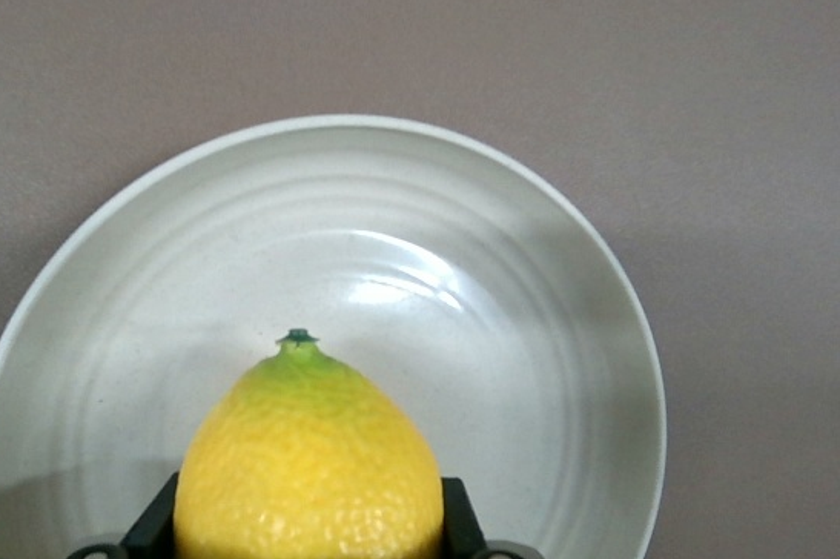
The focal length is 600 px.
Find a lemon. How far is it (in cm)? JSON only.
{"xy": [309, 510], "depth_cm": 10.7}
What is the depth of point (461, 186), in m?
0.168
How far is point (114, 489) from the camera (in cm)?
15.5
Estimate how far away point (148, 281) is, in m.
0.153
